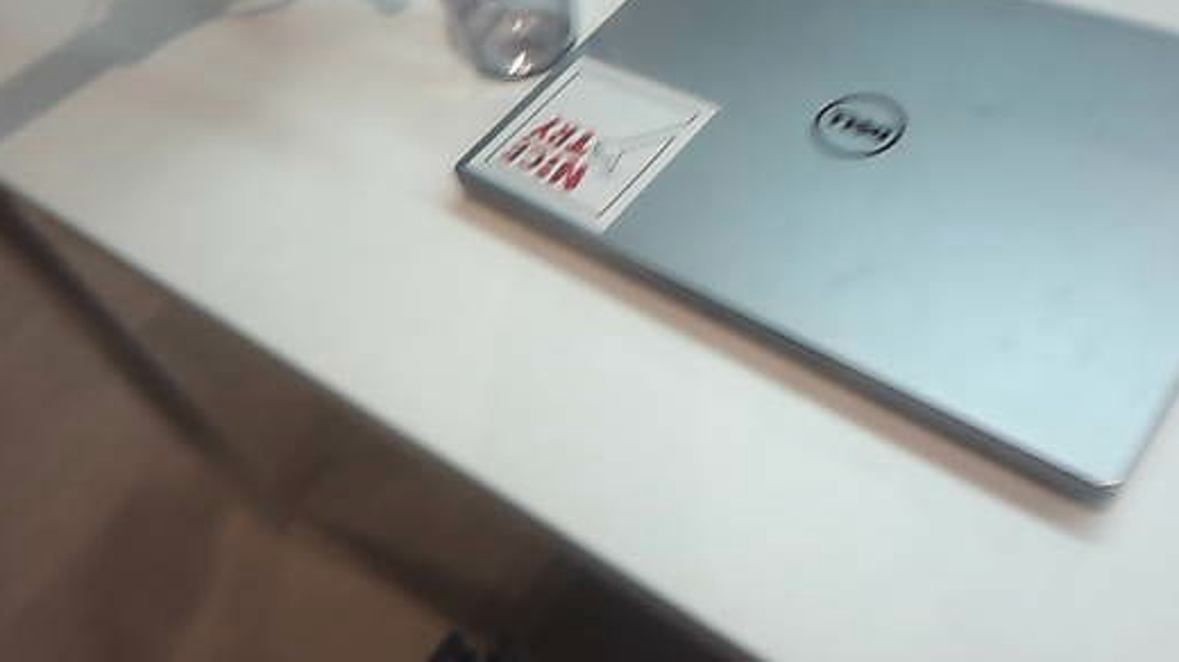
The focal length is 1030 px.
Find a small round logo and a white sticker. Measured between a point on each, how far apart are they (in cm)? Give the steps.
Small round logo: pixel (858, 130), depth ≈ 47.0 cm
White sticker: pixel (592, 143), depth ≈ 50.2 cm
Gap across the image ≈ 12.0 cm
Depth gap = 50.2 − 47.0 = 3.2 cm
Distance = √(gap across the image² + depth gap²) = √(12.0² + 3.2²) = 12.4 cm
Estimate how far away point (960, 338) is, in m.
0.39
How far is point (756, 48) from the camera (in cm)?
51.9
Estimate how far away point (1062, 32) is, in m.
0.48
